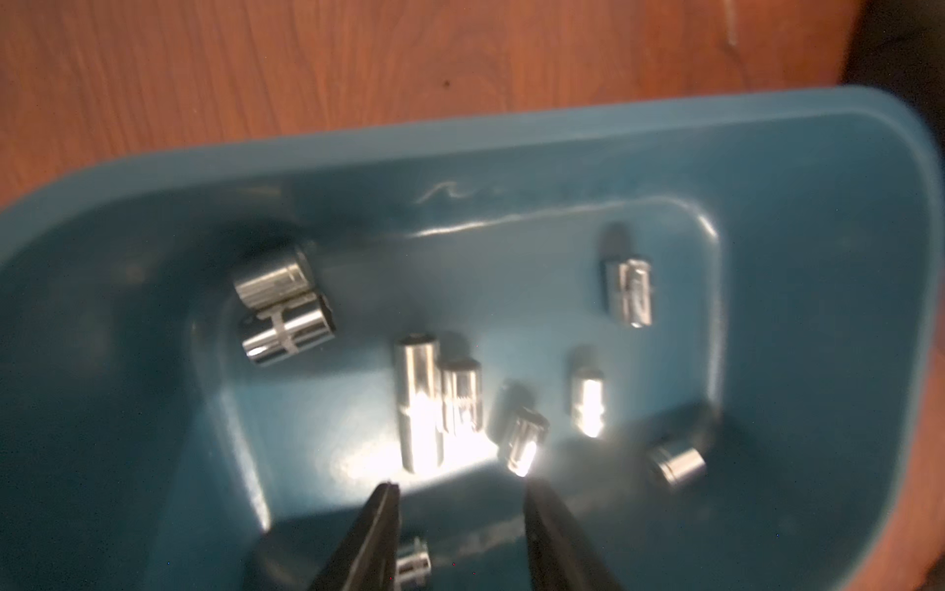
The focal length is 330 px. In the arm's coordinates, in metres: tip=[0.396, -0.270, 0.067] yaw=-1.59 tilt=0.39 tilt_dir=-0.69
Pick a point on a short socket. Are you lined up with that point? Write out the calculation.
Short socket: pixel (464, 370)
Where the gripper would land: (444, 424)
Error right in the picture ≈ 0.009 m
Error up in the picture ≈ 0.019 m
Picture right, in the arm's axes = (cos(yaw), sin(yaw)) = (cos(-1.59), sin(-1.59)) = (-0.019, -1.000)
Picture up, in the arm's axes = (-sin(yaw), cos(yaw)) = (1.000, -0.019)
Move = error right × picture right + error up × picture up = 0.009 × (-0.019, -1.000) + 0.019 × (1.000, -0.019) = (0.019, -0.009) m
Goal = tip + move = (0.396, -0.270) + (0.019, -0.009) = (0.415, -0.279) m
Distance to move = √(0.019² + (-0.009)²) = 0.021 m
Lined up (within 0.02 m)? 0.021 ≥ 0.02, so no
